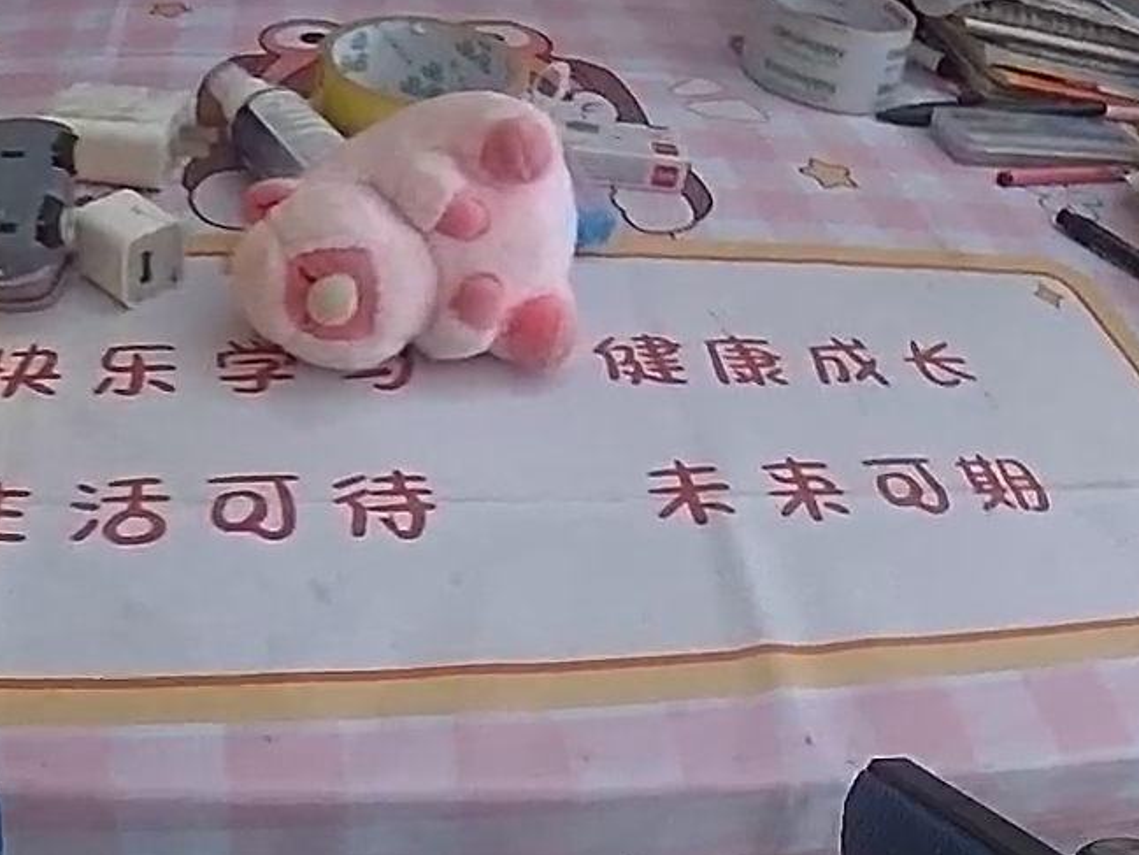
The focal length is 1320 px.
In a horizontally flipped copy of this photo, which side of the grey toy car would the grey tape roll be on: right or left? left
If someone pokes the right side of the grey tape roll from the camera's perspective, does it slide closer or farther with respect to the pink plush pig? closer
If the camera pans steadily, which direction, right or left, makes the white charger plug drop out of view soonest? right
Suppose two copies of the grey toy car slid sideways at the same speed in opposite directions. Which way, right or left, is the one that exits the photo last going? right
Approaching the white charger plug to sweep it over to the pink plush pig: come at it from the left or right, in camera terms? left
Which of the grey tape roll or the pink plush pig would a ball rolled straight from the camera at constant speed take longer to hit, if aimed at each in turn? the grey tape roll
